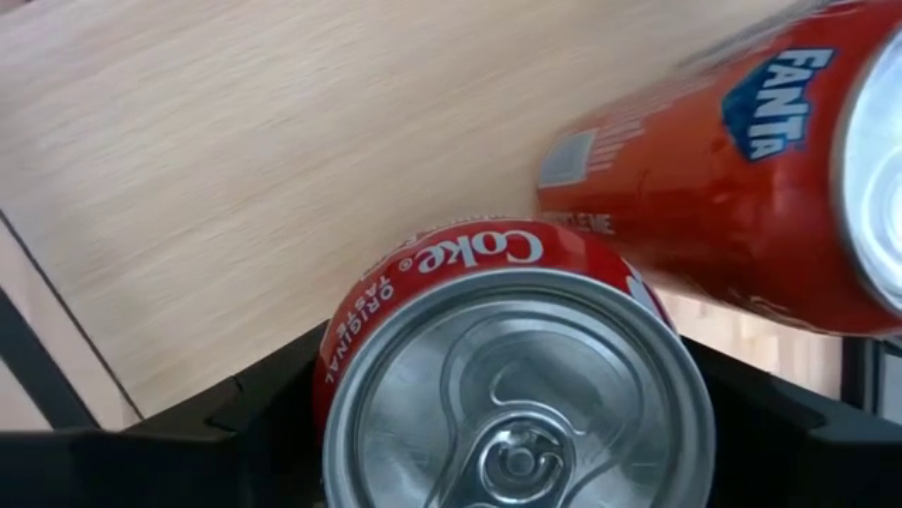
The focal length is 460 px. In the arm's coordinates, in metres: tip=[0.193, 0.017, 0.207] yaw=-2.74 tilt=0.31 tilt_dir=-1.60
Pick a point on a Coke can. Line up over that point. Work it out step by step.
Coke can: pixel (515, 381)
Where the gripper would land: (491, 334)
Gap right in the picture ≈ -0.006 m, ignoring height (the point only appears right of the landing spot because of the viewpoint)
Gap up in the picture ≈ 0.002 m
Picture right, in the arm's axes = (cos(yaw), sin(yaw)) = (cos(-2.74), sin(-2.74)) = (-0.920, -0.391)
Picture up, in the arm's axes = (-sin(yaw), cos(yaw)) = (0.391, -0.920)
Move = gap right · picture right + gap up · picture up = -0.006 · (-0.920, -0.391) + 0.002 · (0.391, -0.920) = (0.006, 0.001) m
Target = tip + move = (0.193, 0.017) + (0.006, 0.001) = (0.199, 0.018) m
Distance to move = √(0.006² + 0.001²) = 0.006 m
Already lined up (within 0.02 m)? 0.006 < 0.02, so yes
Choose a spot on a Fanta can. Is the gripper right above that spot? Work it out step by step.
Fanta can: pixel (746, 168)
Where the gripper would land: (491, 334)
Gap right in the picture ≈ 0.037 m
Gap up in the picture ≈ 0.035 m
Picture right, in the arm's axes = (cos(yaw), sin(yaw)) = (cos(-2.74), sin(-2.74)) = (-0.920, -0.391)
Picture up, in the arm's axes = (-sin(yaw), cos(yaw)) = (0.391, -0.920)
Move = gap right · picture right + gap up · picture up = 0.037 · (-0.920, -0.391) + 0.035 · (0.391, -0.920) = (-0.020, -0.047) m
Target = tip + move = (0.193, 0.017) + (-0.020, -0.047) = (0.173, -0.030) m
Distance to move = √((-0.020)² + (-0.047)²) = 0.051 m
Lined up (within 0.02 m)? 0.051 ≥ 0.02, so no
